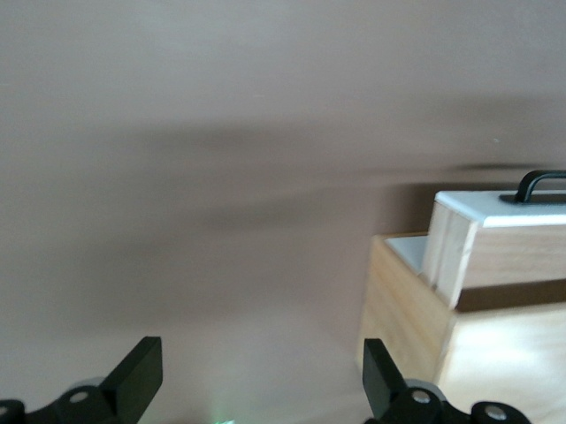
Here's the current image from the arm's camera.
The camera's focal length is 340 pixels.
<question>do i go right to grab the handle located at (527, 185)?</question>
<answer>Yes</answer>
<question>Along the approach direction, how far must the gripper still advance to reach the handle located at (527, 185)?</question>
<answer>About 21.3 centimeters</answer>
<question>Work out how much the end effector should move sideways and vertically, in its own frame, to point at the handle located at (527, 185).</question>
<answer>27.3 centimeters to the right, then 7.7 centimeters up</answer>
